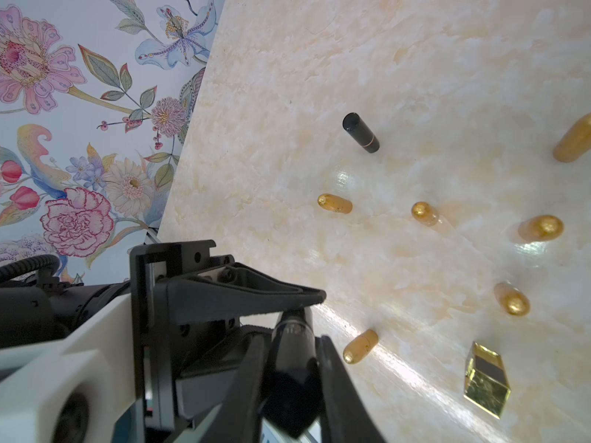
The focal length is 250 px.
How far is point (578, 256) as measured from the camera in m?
0.221

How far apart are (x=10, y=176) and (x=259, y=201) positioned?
1.524ft

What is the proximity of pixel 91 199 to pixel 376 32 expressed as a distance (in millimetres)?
648

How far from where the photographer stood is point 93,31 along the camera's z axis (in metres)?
0.456

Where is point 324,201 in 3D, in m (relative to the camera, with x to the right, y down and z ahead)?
(0.034, -0.022, 0.289)

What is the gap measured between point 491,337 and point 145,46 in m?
0.748

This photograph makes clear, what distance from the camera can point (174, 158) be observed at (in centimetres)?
65.8

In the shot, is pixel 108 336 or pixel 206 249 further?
pixel 206 249

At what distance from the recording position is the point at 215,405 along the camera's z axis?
118 millimetres

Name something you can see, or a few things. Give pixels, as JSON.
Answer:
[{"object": "lipstick", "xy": [291, 332]}]

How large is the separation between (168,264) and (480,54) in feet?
1.188

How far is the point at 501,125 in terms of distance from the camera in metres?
0.257

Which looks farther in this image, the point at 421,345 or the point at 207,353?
the point at 421,345

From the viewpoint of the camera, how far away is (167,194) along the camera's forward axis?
0.680 m

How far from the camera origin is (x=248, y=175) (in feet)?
1.518

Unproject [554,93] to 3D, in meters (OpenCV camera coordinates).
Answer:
(0.247, -0.114, 0.236)

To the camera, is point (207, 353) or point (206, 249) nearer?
point (207, 353)

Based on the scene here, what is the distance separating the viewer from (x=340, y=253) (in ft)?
1.133
